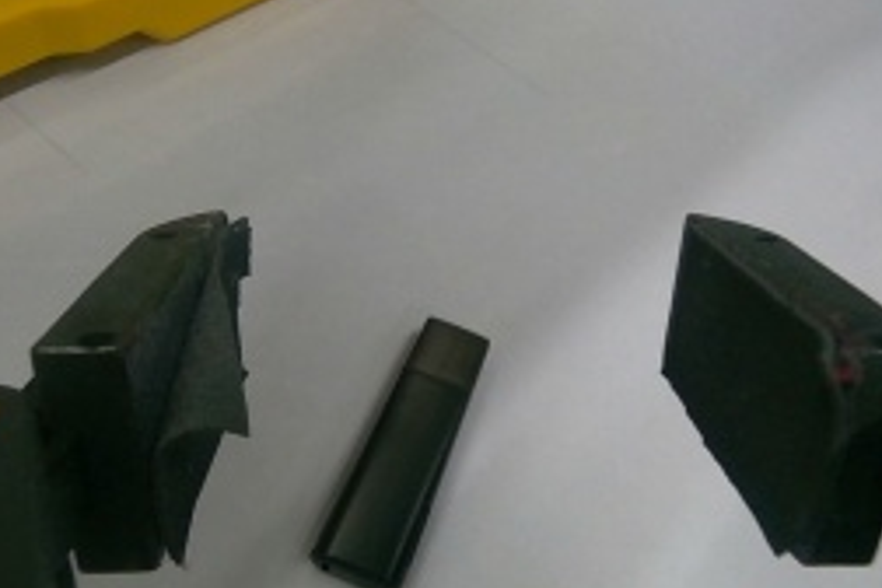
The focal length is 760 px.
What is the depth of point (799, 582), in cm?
15.7
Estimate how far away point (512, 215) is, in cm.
20.1
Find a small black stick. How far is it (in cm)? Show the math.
Position in the image: (404, 453)
Endpoints: (368, 440), (443, 470)
Apparent size = √((443 - 368)² + (470 - 440)²) = 81 px
Real size ≈ 1.6 cm
Distance = focal length · real size / apparent size = 760 · 1.6 / 81 = 15.0 cm
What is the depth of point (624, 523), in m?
0.159
